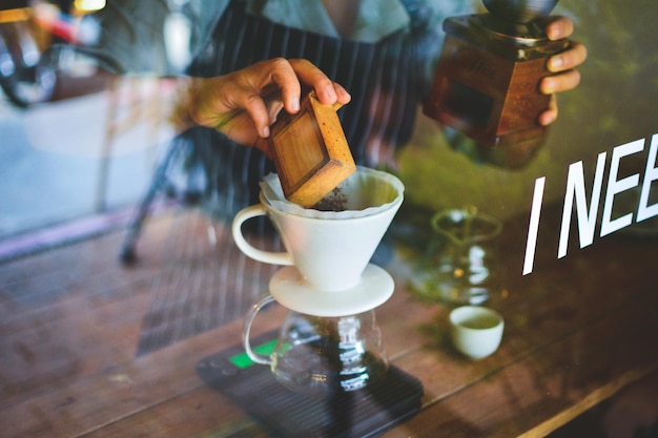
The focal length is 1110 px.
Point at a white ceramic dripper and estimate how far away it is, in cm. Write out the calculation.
Pixel: (329, 245)
Endpoints: (270, 285), (403, 196)
Size in the image = sqrt((403 - 270)**2 + (285 - 196)**2) = 160 px
Real size ~ 13.0 cm
Distance from the camera = focal length * real size / size in the image = 1110 * 13.0 / 160 = 90.2 cm
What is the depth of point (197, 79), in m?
0.938
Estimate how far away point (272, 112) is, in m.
0.909
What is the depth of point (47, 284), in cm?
98.8
